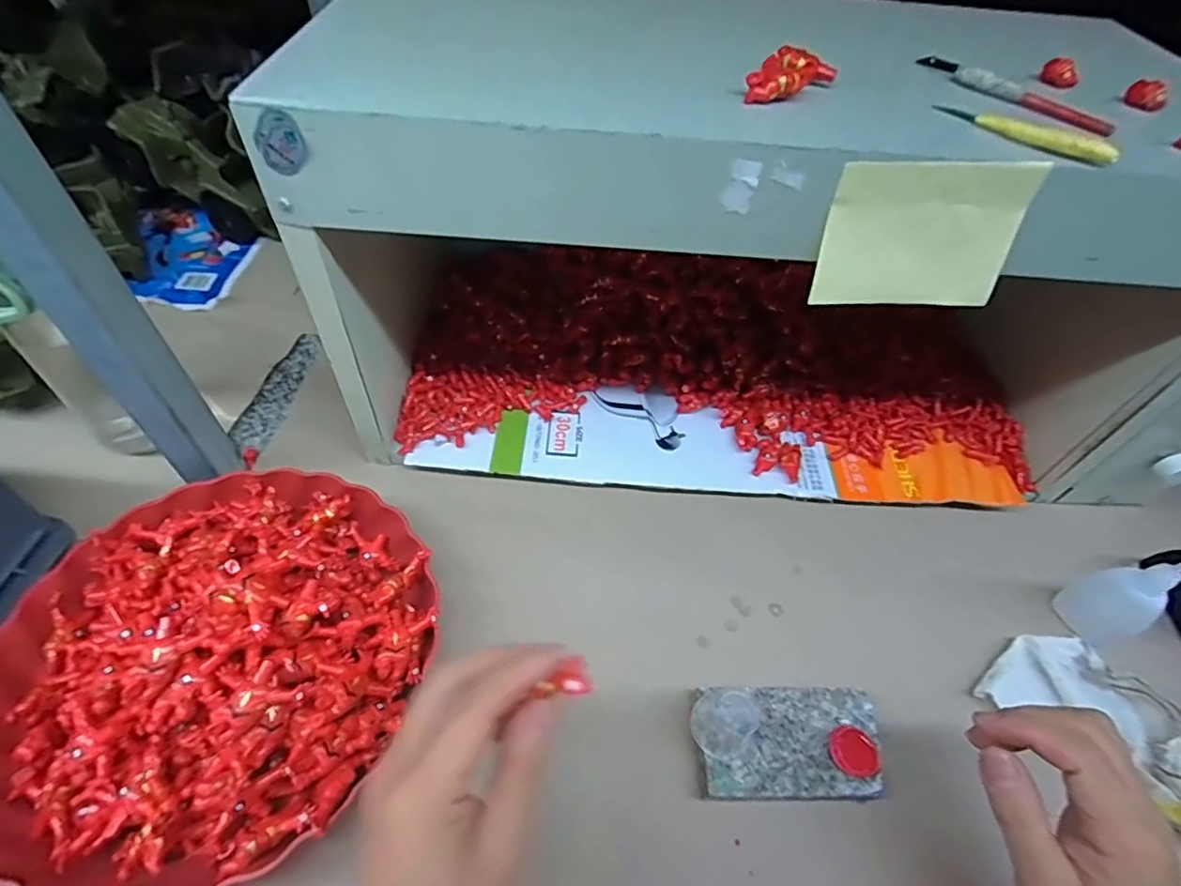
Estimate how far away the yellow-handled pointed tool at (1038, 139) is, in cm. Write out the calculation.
Edges: (934, 109), (1118, 158)
Actual span across the view ≈ 9.9 cm
Apparent span = √((1118 - 934)² + (158 - 109)²) = 190 px
Focal length ≈ 570 px
Depth = focal length × actual span / apparent span = 570 × 9.9 / 190 = 29.7 cm
